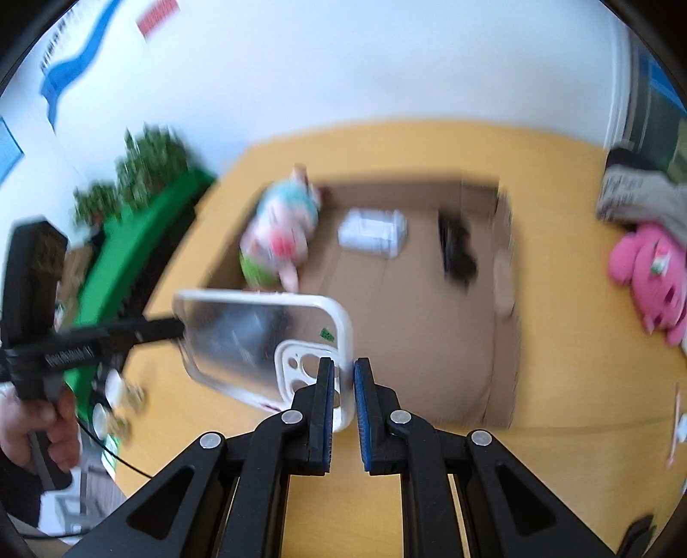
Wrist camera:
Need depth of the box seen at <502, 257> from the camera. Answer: It's 27.8 cm away.
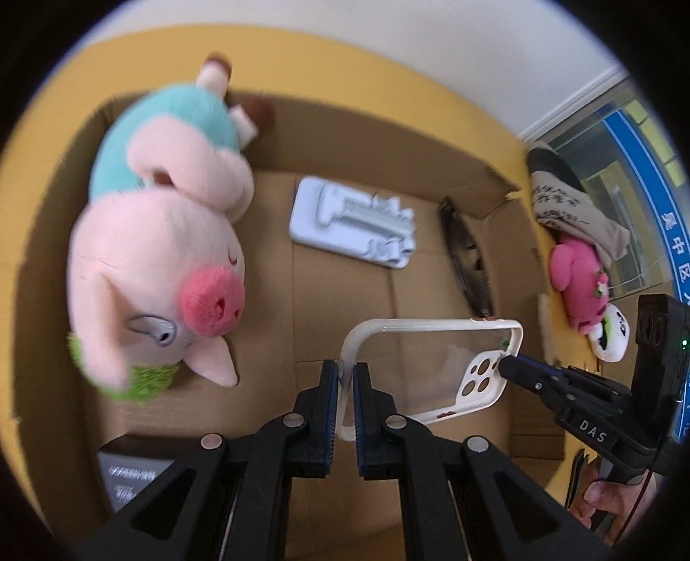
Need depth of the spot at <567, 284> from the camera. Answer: It's 40.8 cm away.
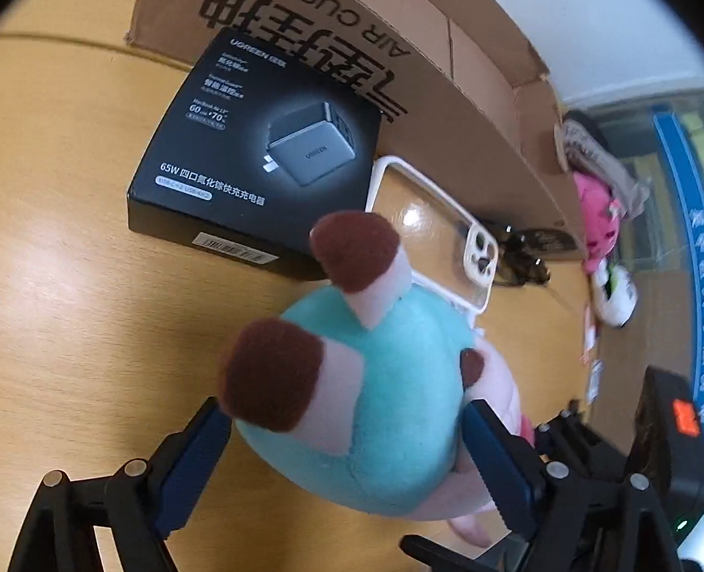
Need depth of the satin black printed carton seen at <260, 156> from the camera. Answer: It's 12.4 cm away.
